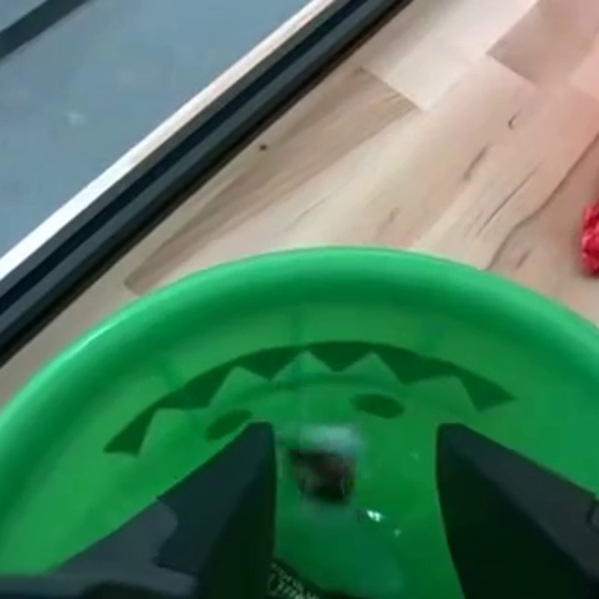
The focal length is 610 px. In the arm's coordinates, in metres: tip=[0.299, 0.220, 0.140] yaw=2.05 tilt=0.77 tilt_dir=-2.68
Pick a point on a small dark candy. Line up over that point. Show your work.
Small dark candy: pixel (324, 463)
Going straight down, the gripper lands at: (326, 533)
Offset right in the image ≈ -0.002 m
Offset up in the image ≈ 0.020 m
Image right, in the arm's axes = (cos(yaw), sin(yaw)) = (cos(2.05), sin(2.05)) = (-0.461, 0.887)
Image up, in the arm's axes = (-sin(yaw), cos(yaw)) = (-0.887, -0.461)
Move = offset right × image right + offset up × image up = -0.002 × (-0.461, 0.887) + 0.020 × (-0.887, -0.461) = (-0.017, -0.011) m
New position = tip + move = (0.299, 0.220) + (-0.017, -0.011) = (0.282, 0.209) m
Distance to move = √((-0.017)² + (-0.011)²) = 0.02025 m
Already lined up (within 0.02 m)? 0.02025 ≥ 0.02, so no
